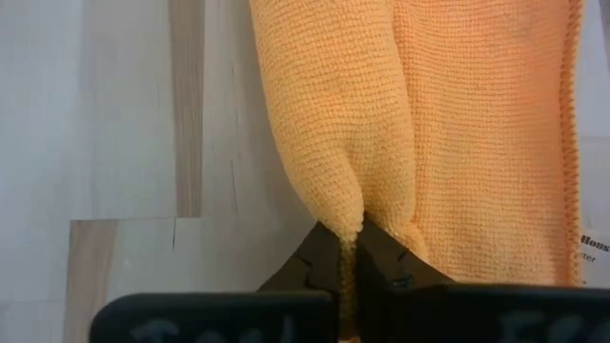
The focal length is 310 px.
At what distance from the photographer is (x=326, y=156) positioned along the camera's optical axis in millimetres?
87

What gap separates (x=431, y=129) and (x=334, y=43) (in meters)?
0.04

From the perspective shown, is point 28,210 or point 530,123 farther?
point 530,123

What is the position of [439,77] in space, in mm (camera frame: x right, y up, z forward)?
(48, 34, 110)

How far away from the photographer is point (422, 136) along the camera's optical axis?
106 millimetres

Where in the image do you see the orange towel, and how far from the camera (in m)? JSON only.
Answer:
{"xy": [345, 211], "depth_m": 0.088}

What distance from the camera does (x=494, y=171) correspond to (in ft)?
0.36

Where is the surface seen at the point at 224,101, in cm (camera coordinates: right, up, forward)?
(-2.5, 2.2, 9.5)

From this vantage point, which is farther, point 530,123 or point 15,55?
point 530,123

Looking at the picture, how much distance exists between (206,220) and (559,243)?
12.0 cm

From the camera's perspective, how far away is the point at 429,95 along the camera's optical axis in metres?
0.11

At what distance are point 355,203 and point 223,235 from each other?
0.132 feet

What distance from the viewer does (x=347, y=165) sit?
0.09m

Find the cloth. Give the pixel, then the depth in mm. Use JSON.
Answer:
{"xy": [348, 242], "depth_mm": 87}

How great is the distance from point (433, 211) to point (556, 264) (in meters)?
0.05

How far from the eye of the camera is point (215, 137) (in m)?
0.09

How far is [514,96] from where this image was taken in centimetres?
11.4

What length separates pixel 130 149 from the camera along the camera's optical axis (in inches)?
3.72
